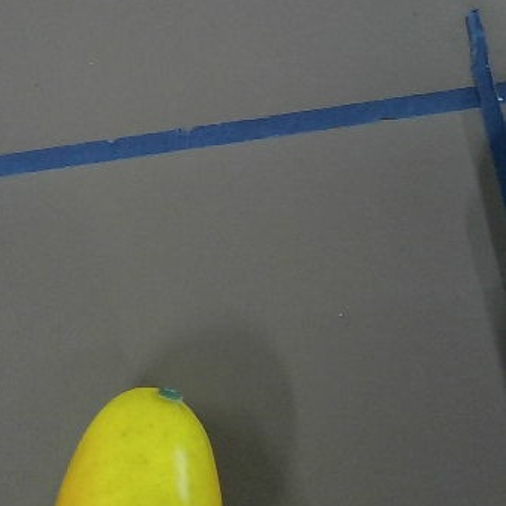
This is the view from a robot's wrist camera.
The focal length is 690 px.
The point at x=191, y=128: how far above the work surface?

0.0 centimeters.

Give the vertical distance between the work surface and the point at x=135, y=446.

5.2 centimeters.

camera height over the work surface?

29.6 centimeters.

